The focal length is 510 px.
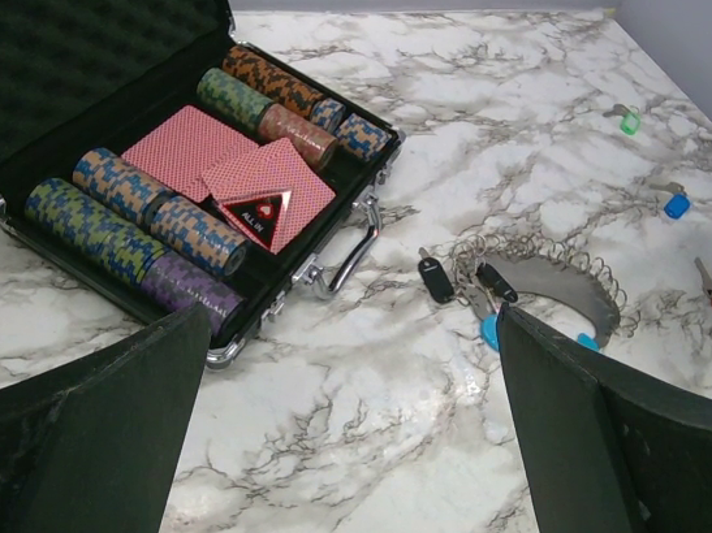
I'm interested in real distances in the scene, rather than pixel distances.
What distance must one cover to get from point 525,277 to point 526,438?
39.6 cm

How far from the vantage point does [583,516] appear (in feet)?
0.298

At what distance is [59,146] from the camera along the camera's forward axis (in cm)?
41.4

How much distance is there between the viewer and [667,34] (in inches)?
32.24

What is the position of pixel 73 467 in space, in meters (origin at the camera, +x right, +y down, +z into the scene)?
(-0.047, 0.033, 0.086)

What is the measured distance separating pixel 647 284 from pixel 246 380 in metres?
0.427

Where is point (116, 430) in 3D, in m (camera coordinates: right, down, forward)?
(-0.046, 0.032, 0.099)

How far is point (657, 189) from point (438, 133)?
0.972ft

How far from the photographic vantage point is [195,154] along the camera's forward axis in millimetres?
454

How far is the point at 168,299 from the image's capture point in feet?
1.195

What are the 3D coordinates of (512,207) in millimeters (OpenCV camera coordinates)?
(170, -65, 548)

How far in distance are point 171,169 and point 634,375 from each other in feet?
1.371

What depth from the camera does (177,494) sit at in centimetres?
33.7

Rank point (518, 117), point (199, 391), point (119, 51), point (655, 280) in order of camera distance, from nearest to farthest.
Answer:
point (199, 391), point (119, 51), point (655, 280), point (518, 117)

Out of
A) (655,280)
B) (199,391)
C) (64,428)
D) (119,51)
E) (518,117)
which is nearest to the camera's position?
(64,428)

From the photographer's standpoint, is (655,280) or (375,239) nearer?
(375,239)

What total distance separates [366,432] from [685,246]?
1.481 feet

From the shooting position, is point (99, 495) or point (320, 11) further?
point (320, 11)

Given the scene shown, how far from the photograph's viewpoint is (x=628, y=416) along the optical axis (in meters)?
0.075

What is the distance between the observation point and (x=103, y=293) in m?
0.370

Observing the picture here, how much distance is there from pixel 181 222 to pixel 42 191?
3.97 inches

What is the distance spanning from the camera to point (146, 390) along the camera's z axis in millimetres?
111

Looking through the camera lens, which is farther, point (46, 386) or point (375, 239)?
point (375, 239)
